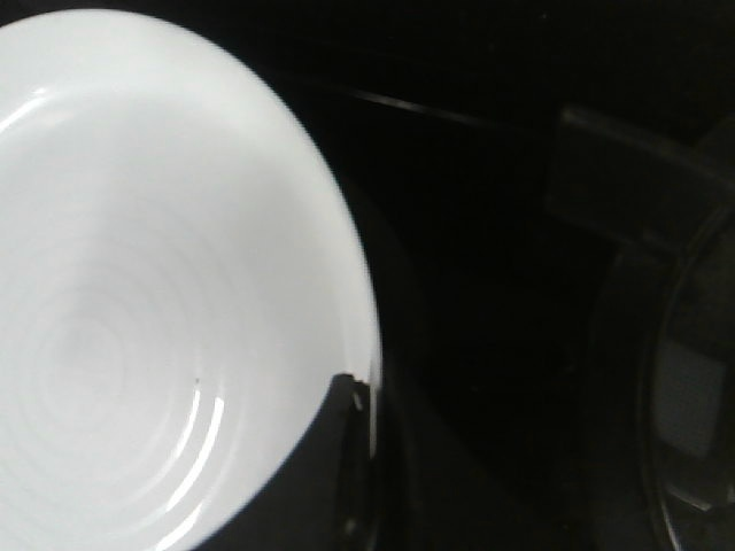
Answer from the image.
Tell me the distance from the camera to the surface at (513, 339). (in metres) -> 0.145 metres
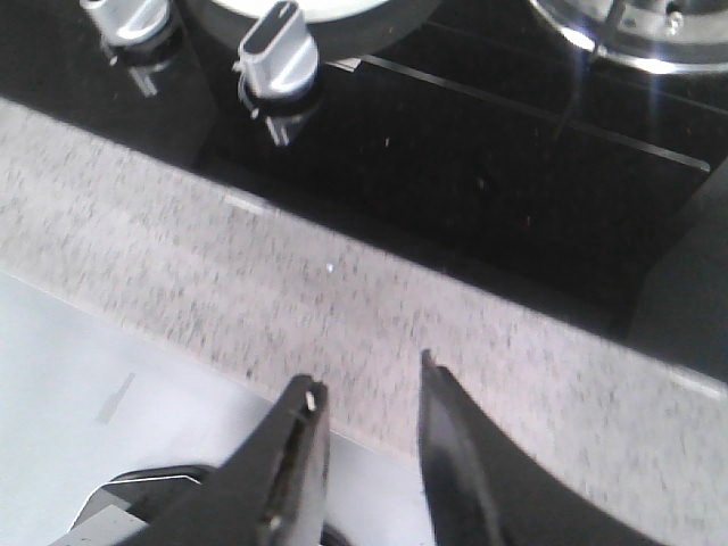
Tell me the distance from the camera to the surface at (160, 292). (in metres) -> 0.277 metres
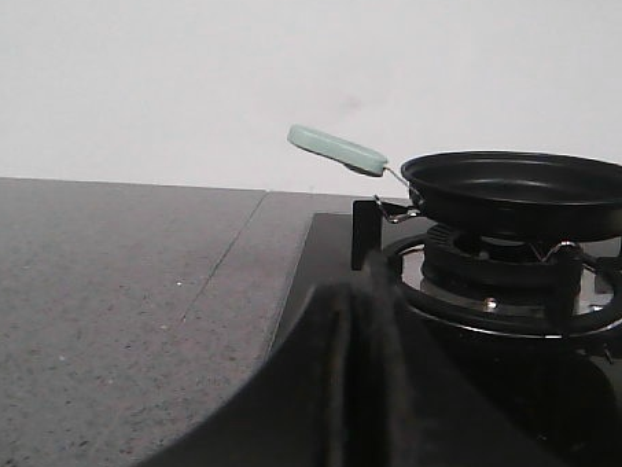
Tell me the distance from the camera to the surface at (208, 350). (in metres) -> 0.388 metres
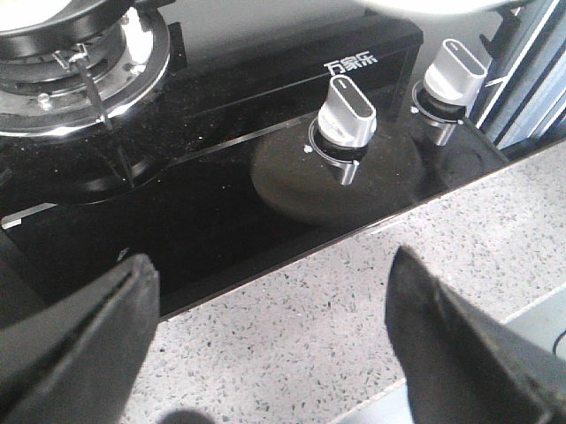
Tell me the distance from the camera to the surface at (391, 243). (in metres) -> 0.271 metres
